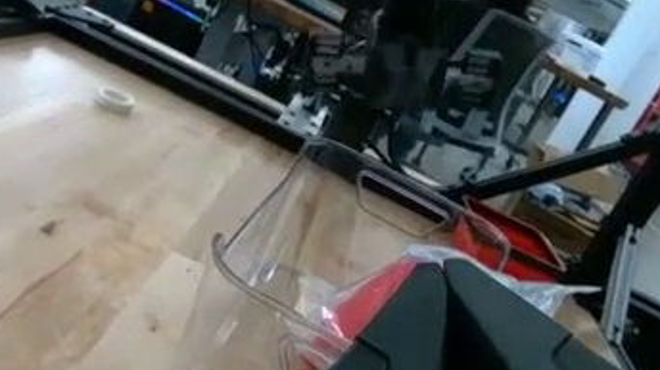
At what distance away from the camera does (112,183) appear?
1.630 ft

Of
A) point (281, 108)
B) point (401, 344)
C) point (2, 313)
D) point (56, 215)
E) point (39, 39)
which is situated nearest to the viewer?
point (401, 344)

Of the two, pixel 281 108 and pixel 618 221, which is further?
pixel 281 108

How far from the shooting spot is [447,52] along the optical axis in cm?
56.4

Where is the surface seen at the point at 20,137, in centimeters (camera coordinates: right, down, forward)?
(-23.5, -3.7, 49.9)

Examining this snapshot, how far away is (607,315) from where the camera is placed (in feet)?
2.29

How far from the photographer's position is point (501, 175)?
0.74m

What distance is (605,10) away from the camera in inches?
177.84

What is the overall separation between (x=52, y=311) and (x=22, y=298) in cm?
1.7

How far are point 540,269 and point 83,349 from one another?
477 mm

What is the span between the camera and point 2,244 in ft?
1.24

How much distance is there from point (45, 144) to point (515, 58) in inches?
16.06

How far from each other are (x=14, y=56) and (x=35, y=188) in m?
0.25

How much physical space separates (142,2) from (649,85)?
3.51m

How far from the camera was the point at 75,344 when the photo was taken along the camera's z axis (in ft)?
1.09

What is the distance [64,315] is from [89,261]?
2.23 inches

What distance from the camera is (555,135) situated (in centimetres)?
430.4

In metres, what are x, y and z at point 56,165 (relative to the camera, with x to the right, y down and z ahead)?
(-0.203, -0.014, 0.485)

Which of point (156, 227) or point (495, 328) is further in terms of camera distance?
point (156, 227)

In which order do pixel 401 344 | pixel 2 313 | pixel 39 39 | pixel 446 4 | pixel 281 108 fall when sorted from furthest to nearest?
1. pixel 281 108
2. pixel 39 39
3. pixel 446 4
4. pixel 2 313
5. pixel 401 344

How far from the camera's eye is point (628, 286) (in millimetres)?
714

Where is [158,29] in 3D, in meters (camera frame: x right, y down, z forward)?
(-0.635, -0.582, 2.391)

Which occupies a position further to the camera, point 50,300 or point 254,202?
point 254,202
